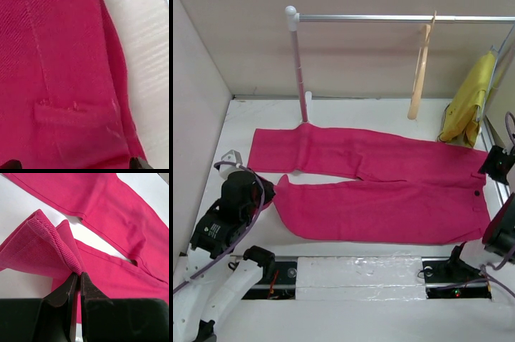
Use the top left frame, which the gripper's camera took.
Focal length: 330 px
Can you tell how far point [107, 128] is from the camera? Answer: 8.2 in.
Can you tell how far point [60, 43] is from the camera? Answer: 8.2 in.
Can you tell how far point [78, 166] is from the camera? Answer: 8.9 in.
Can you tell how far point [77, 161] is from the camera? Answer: 8.8 in.
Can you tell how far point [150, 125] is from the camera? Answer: 8.9 in.
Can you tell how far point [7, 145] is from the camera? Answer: 9.1 in.
